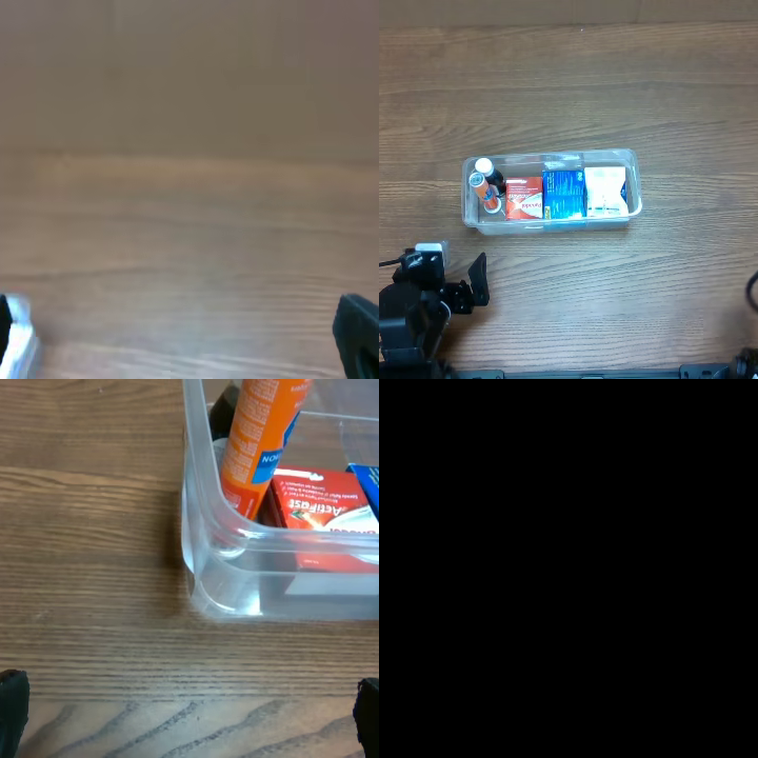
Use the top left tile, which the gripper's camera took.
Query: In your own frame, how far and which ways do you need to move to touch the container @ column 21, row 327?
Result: left 17.7 cm / down 25.1 cm / forward 23.0 cm
